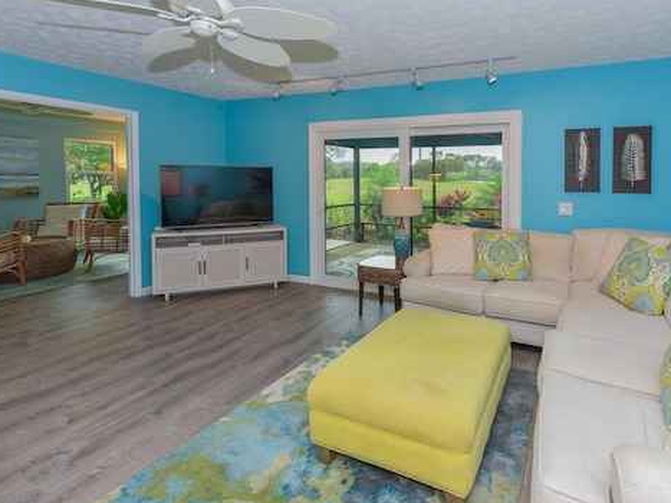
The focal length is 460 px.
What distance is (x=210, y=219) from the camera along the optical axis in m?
5.78

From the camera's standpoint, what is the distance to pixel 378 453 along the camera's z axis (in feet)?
6.39

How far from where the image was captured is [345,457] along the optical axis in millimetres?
2215

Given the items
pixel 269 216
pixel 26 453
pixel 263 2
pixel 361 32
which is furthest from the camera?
pixel 269 216

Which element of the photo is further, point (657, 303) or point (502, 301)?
point (502, 301)

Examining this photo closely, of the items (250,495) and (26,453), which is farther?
(26,453)

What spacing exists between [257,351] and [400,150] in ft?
9.51

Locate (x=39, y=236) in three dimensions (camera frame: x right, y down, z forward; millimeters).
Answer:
(-4656, -234, 7655)

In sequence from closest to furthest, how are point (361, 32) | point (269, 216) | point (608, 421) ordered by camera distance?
point (608, 421) < point (361, 32) < point (269, 216)

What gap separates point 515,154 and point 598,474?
3.83 metres

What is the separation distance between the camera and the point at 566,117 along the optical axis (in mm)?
4313

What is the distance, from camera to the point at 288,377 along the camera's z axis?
3152mm

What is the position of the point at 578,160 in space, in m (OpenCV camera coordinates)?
(2.35, -0.88, 4.26)

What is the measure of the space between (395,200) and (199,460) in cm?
294

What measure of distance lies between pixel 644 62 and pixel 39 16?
485cm

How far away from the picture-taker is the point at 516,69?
4.34m

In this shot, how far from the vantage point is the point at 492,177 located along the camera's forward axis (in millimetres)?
4826

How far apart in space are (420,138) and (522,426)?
358 centimetres

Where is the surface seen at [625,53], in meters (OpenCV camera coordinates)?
(2.50, -1.70, 3.77)

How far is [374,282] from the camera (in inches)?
180

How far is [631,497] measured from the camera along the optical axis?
1098mm

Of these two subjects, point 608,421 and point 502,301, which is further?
point 502,301

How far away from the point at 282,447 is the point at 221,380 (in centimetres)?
101
